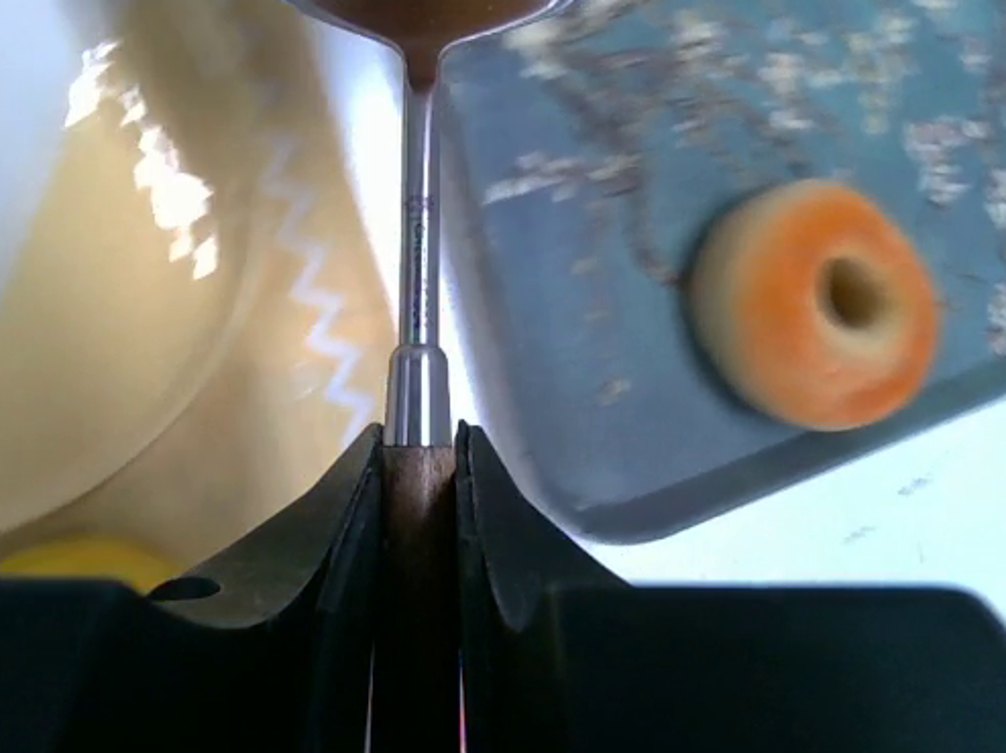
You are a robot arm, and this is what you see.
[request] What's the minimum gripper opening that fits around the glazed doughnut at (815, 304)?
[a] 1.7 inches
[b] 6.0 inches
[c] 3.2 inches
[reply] c
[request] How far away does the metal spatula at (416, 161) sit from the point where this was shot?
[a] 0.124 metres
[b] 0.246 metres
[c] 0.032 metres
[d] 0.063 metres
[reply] a
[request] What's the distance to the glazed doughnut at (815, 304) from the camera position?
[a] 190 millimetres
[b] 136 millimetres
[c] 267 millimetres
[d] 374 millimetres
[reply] c
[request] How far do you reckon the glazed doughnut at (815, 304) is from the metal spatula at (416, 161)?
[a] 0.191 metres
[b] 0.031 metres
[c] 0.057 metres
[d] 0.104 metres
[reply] a
